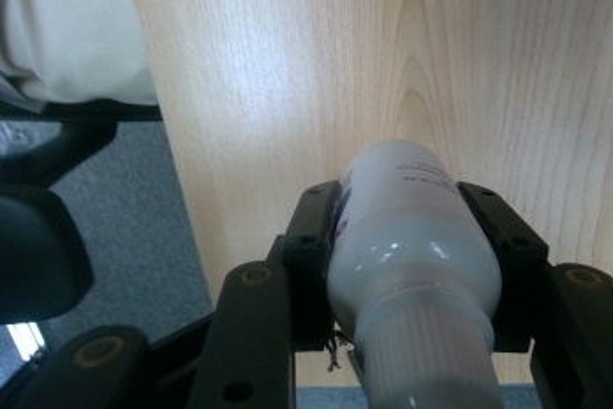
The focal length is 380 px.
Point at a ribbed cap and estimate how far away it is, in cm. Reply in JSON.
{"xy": [423, 332], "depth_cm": 5.7}
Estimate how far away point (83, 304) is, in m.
1.08
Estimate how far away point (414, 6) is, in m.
0.17
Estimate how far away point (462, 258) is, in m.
0.07
